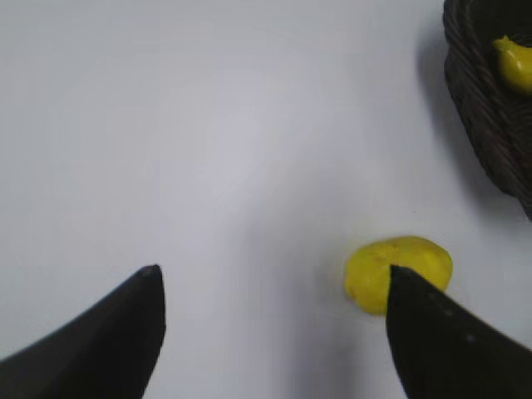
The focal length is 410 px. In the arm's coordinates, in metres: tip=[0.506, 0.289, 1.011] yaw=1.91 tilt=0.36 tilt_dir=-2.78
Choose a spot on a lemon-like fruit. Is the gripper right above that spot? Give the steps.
Lemon-like fruit: at (366, 284)
Spot straight below the gripper: (273, 225)
Gap right in the image ≈ 0.070 m
Gap up in the image ≈ -0.037 m
Image right, in the arm's axes = (cos(yaw), sin(yaw)) = (cos(1.91), sin(1.91)) = (-0.333, 0.943)
Image up, in the arm's axes = (-sin(yaw), cos(yaw)) = (-0.943, -0.333)
Move = gap right × image right + gap up × image up = 0.070 × (-0.333, 0.943) + (-0.037) × (-0.943, -0.333) = (0.012, 0.078) m
Target = tip + move = (0.506, 0.289) + (0.012, 0.078) = (0.518, 0.367) m
Distance to move = √(0.012² + 0.078²) = 0.079 m
Lined up (within 0.02 m)? 0.079 ≥ 0.02, so no
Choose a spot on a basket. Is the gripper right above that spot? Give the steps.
Basket: at (495, 115)
Spot straight below the gripper: (273, 225)
Gap right in the image ≈ 0.141 m
Gap up in the image ≈ 0.081 m
Image right, in the arm's axes = (cos(yaw), sin(yaw)) = (cos(1.91), sin(1.91)) = (-0.333, 0.943)
Image up, in the arm's axes = (-sin(yaw), cos(yaw)) = (-0.943, -0.333)
Move = gap right × image right + gap up × image up = 0.141 × (-0.333, 0.943) + 0.081 × (-0.943, -0.333) = (-0.123, 0.106) m
Target = tip + move = (0.506, 0.289) + (-0.123, 0.106) = (0.383, 0.395) m
Distance to move = √((-0.123)² + 0.106²) = 0.162 m
Lined up (within 0.02 m)? 0.162 ≥ 0.02, so no
